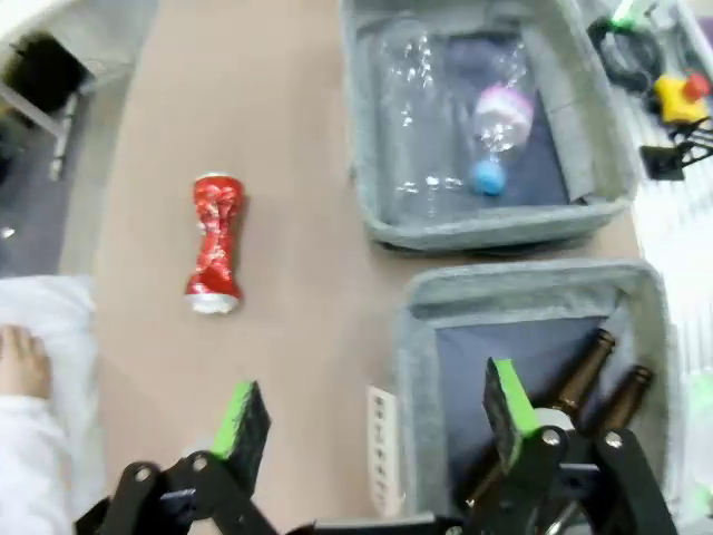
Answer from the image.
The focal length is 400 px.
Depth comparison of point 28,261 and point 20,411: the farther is point 28,261.
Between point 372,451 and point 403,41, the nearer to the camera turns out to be point 372,451.
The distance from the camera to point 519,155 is 0.37 metres.
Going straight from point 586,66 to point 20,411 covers 0.67 metres.
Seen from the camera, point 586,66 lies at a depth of 0.29 metres.
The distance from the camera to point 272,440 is 0.35 metres.
